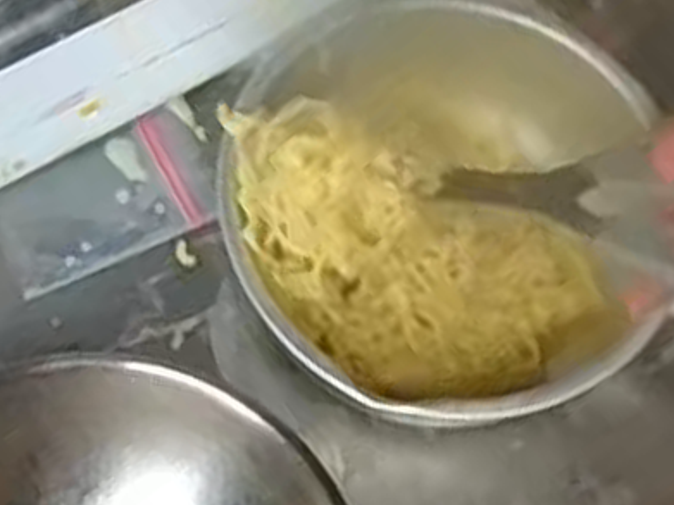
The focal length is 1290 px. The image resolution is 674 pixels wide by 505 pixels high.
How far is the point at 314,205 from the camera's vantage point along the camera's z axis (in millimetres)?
516

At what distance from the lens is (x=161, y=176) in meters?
0.612

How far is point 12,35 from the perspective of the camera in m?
0.509

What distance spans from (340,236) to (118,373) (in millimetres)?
107

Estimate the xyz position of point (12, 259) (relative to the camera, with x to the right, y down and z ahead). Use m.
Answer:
(-0.151, 0.003, 0.592)

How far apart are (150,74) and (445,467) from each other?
21.4 cm

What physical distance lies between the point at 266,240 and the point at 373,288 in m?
0.057

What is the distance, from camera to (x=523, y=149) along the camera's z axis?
0.621 m

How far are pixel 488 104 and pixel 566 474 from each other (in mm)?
176

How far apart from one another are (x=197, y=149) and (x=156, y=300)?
77 millimetres

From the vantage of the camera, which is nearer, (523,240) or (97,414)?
(97,414)

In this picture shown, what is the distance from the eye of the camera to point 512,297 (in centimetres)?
59.6

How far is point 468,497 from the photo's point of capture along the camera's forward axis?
56.5 centimetres

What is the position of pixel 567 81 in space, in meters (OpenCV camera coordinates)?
(0.107, -0.080, 0.620)

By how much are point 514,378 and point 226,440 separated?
13.6 cm

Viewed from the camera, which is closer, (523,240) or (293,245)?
(293,245)

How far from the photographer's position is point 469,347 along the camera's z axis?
0.584 meters

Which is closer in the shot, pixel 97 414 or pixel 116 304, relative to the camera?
pixel 97 414

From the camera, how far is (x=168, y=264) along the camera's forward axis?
0.600m

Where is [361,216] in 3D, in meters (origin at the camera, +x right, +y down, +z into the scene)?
(0.009, -0.014, 0.508)

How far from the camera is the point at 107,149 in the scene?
2.020 feet
